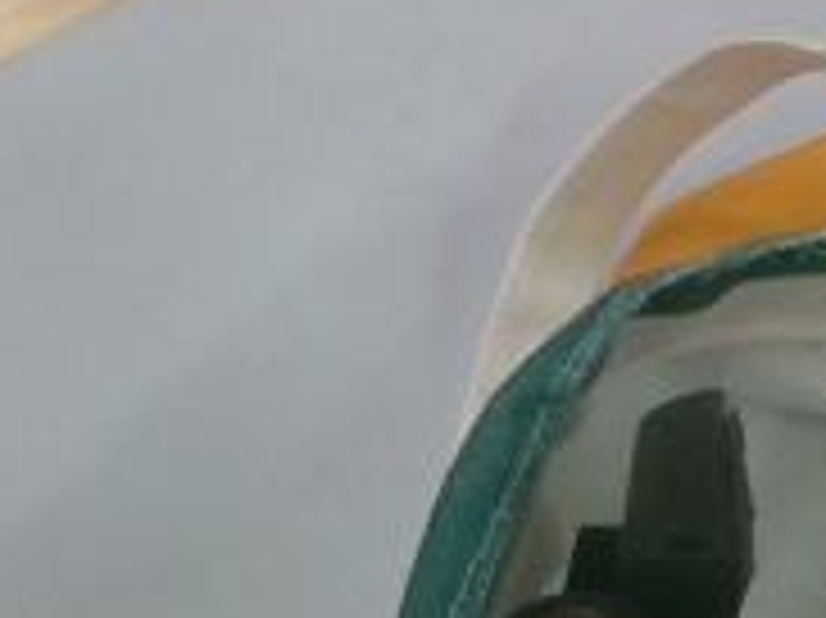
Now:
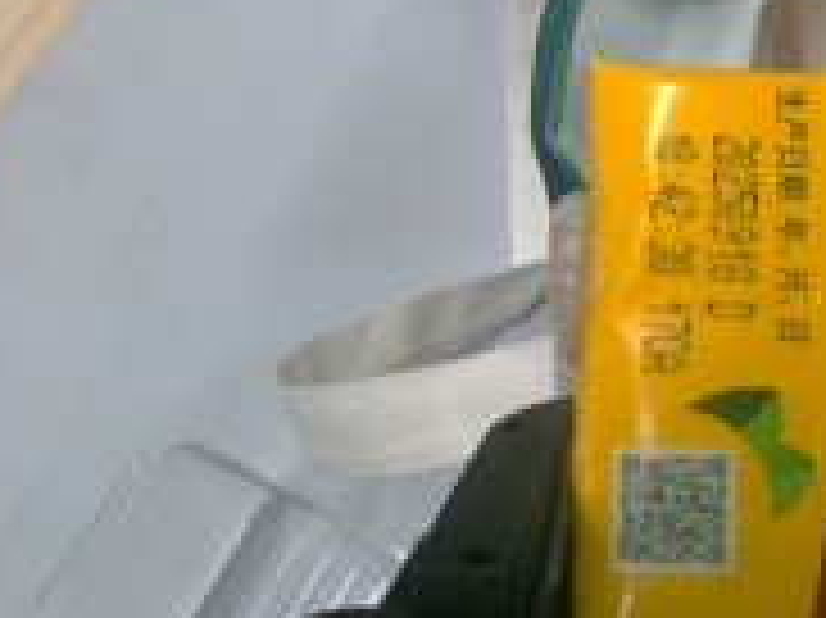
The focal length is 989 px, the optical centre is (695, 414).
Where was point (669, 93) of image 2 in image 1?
moved
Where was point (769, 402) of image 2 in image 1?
moved
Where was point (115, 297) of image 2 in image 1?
out of view
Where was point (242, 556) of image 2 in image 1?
out of view
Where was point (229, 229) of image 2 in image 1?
out of view
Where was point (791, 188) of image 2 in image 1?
moved
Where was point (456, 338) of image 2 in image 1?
out of view
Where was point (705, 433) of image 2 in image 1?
moved
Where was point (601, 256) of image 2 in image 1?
moved
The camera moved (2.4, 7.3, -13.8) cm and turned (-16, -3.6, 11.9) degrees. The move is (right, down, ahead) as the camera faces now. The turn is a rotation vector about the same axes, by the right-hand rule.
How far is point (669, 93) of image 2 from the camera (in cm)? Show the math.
In image 1: it moved, so can't triangulate
Depth by eye ≈ 8.6 cm
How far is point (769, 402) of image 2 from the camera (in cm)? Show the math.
In image 1: it moved, so can't triangulate
Depth by eye ≈ 8.4 cm
